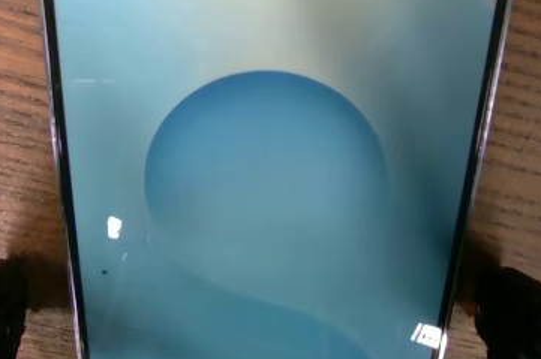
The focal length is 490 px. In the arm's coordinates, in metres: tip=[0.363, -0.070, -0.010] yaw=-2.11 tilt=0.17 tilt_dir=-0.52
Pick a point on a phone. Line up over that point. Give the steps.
Phone: at (274, 20)
Spot straight below the gripper: (255, 289)
Offset right in the picture ≈ 0.003 m
Offset up in the picture ≈ 0.052 m
Picture right, in the arm's axes = (cos(yaw), sin(yaw)) = (cos(-2.11), sin(-2.11)) = (-0.513, -0.858)
Picture up, in the arm's axes = (-sin(yaw), cos(yaw)) = (0.858, -0.513)
Move = offset right * picture right + offset up * picture up = 0.003 * (-0.513, -0.858) + 0.052 * (0.858, -0.513) = (0.043, -0.029) m
Goal = tip + move = (0.363, -0.070) + (0.043, -0.029) = (0.406, -0.099) m
Distance to move = sqrt(0.043^2 + (-0.029)^2) = 0.052 m
Lined up to begin with (within 0.02 m)? 0.052 >= 0.02, so no
